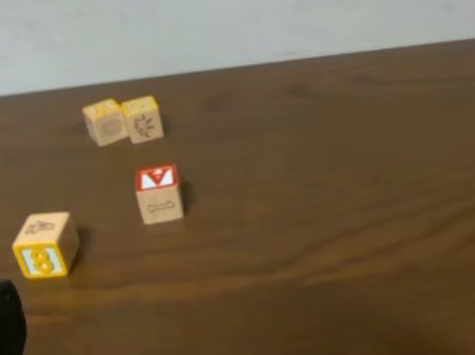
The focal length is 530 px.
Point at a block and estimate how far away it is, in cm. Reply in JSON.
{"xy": [44, 246], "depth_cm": 33.3}
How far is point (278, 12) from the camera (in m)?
0.591
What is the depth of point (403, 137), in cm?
46.2
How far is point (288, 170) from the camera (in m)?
0.433
